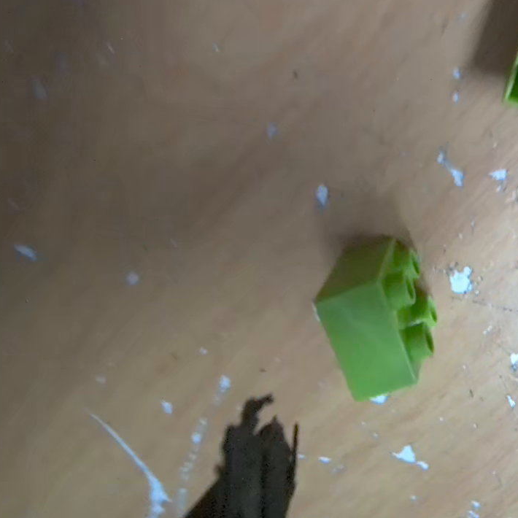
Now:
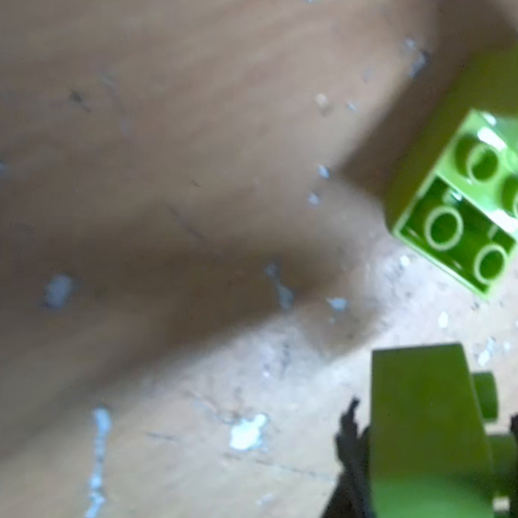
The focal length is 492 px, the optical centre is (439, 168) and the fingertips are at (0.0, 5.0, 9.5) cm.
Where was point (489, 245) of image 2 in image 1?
out of view
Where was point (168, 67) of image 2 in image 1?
[335, 36]
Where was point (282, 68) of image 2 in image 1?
[404, 7]
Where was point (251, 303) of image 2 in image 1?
[435, 185]
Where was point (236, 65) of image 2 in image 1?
[374, 17]
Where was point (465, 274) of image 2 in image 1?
out of view
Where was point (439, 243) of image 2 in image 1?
out of view
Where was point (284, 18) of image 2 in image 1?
out of view
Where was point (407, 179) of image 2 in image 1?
[516, 55]
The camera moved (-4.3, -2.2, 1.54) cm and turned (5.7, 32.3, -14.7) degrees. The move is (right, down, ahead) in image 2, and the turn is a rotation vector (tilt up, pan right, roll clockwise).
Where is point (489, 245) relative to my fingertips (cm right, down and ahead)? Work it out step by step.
Match in image 1: out of view, so can't triangulate
Estimated depth ~ 11.5 cm
Right of the camera = (x - centre x) * depth / focal length = (489 - 439) * 11.5 / 492 = 1.2 cm
Down from the camera = (y - centre y) * depth / focal length = (245 - 168) * 11.5 / 492 = 1.8 cm
From the fingertips = (right, down, depth) - fingertips = (1.2, 1.8, 11.5) - (0.0, 5.0, 9.5) = (1.2, -3.2, 2.0) cm
Would closing now pinch that exact spot? no
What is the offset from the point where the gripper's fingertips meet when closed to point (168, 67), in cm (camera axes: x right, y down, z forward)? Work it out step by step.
Match in image 1: (335, 36)
Lens distortion: small
Corrected for the turn = (335, 36) rotated by (-5.7, -32.3, 14.7) degrees = (24, -17)
Parallax in x = 24 - 168 = -144 px
Pixels from centre = 24 - 439 = -415 px
Depth = (focal length * move right - pixels from centre * move ahead) / parallax = (492 * (-4.3) - (-415) * 1.54) / (-144) = (-2115.6 - (-639.1)) / (-144) = -1476.5 / (-144) = 10.3 cm
Right of the camera = (x - centre x) * depth / focal length = (168 - 439) * 10.3 / 492 = -5.7 cm
Down from the camera = (y - centre y) * depth / focal length = (67 - 168) * 10.3 / 492 = -2.1 cm
From the fingertips = (right, down, depth) - fingertips = (-5.7, -2.1, 10.3) - (0.0, 5.0, 9.5) = (-5.7, -7.1, 0.8) cm
Would closing now pinch that exact spot? no
